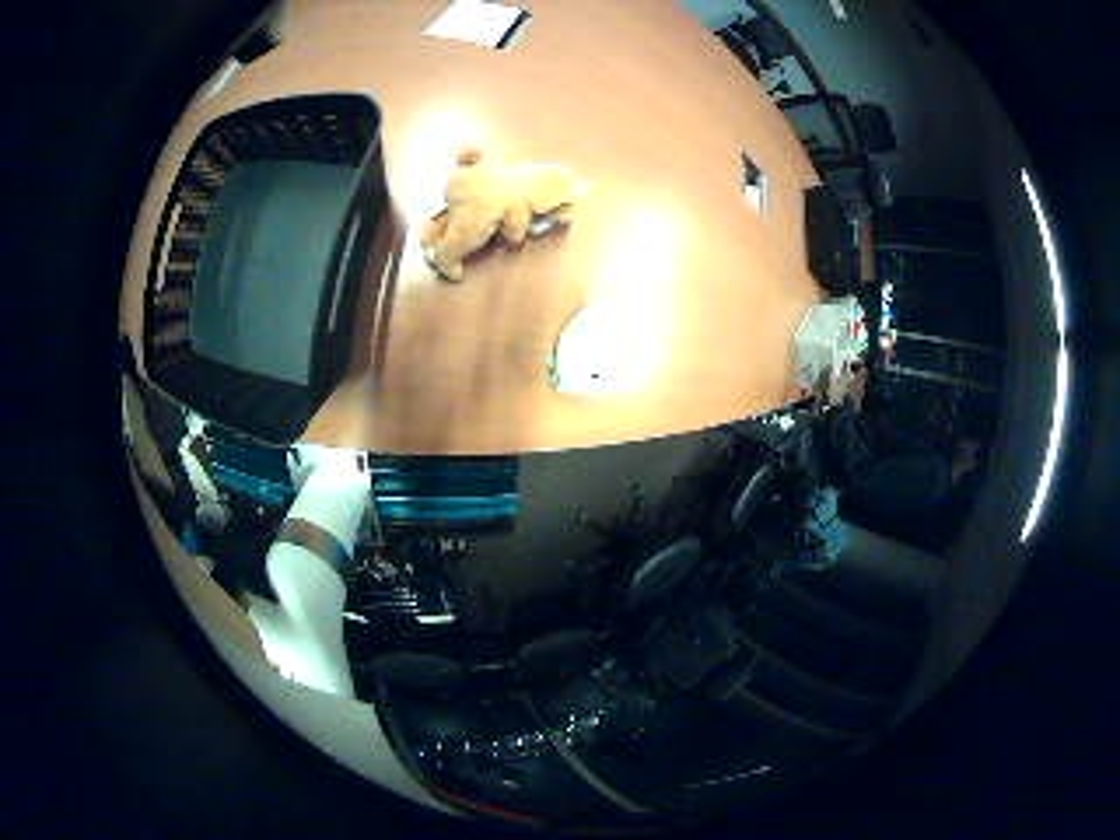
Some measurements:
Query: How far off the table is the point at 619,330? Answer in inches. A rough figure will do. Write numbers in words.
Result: Four inches.
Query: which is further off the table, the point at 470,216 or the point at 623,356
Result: The point at 623,356.
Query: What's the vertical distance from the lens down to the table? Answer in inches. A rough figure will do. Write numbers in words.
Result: Fourteen inches.
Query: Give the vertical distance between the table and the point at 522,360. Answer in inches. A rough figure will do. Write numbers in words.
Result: Zero inches.
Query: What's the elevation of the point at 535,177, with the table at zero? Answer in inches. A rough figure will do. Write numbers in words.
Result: Three inches.
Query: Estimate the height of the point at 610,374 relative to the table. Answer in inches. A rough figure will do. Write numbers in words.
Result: Four inches.
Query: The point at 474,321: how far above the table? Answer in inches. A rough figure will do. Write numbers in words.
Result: Zero inches.
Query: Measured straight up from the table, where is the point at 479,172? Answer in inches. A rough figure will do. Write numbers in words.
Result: Three inches.
